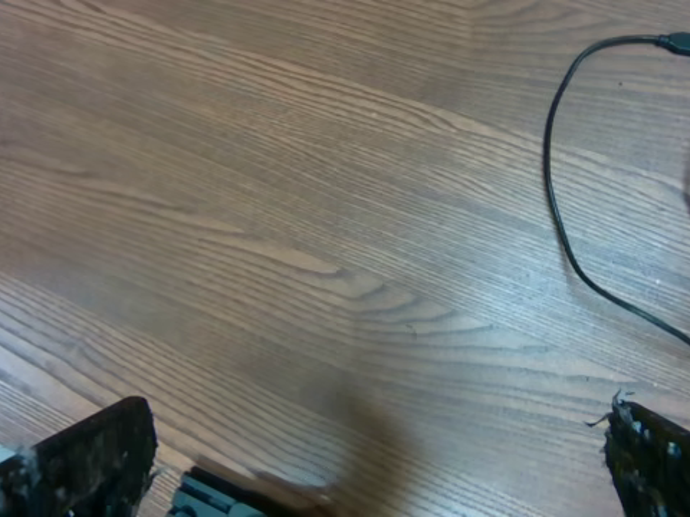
What is the distance between the camera and pixel (112,290) (m)? Roughly is fine.
=> Pixel (112,290) lies at roughly 0.45 meters from the camera.
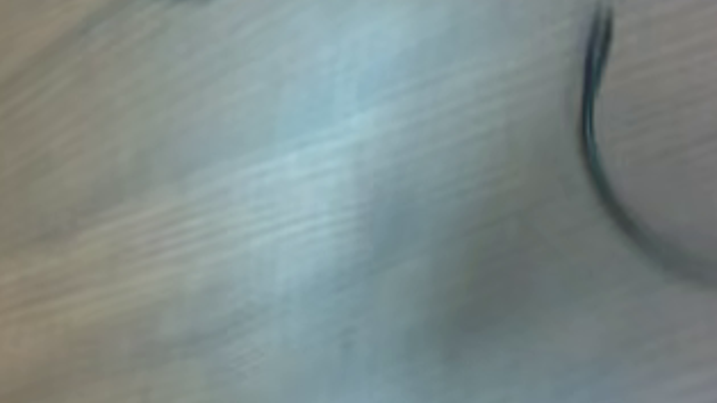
What is the distance between the camera and pixel (217,299) (m)? Roughly is fine.
=> Pixel (217,299) lies at roughly 0.41 meters from the camera.
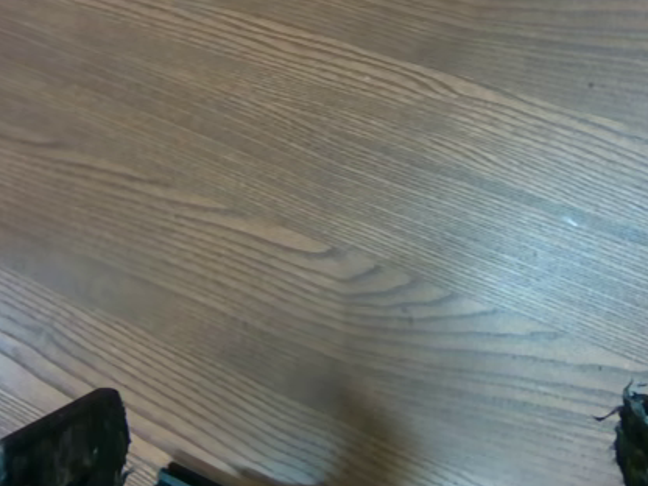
What is the distance between the camera and pixel (55,260) (m)? Roughly is fine.
=> Pixel (55,260) lies at roughly 0.46 meters from the camera.
